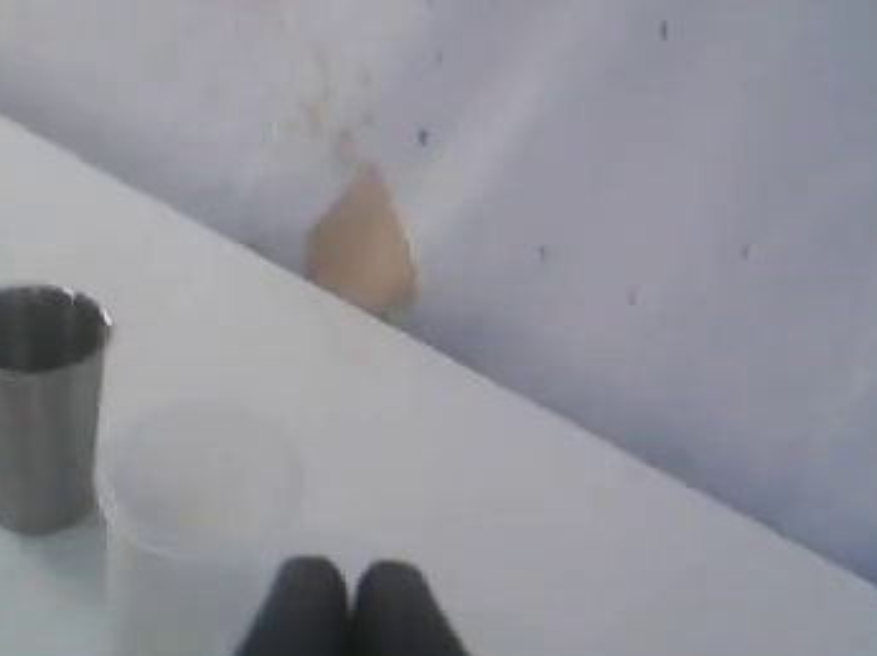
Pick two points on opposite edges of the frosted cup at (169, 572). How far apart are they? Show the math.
Physical size ≈ 8.3 cm
Edges: (108, 578), (280, 563)
Apparent size = √((280 - 108)² + (578 - 563)²) = 173 px
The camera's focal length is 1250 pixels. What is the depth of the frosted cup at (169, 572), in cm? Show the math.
Distance from the camera = focal length · physical size / apparent size = 1250 · 8.3 / 173 = 60.0 cm
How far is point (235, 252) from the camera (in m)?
1.081
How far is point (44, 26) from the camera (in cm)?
113.3
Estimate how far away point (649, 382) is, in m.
0.890
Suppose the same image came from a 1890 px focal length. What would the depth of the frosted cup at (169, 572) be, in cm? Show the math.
Distance from the camera = focal length · physical size / apparent size = 1890 · 8.3 / 173 = 90.7 cm
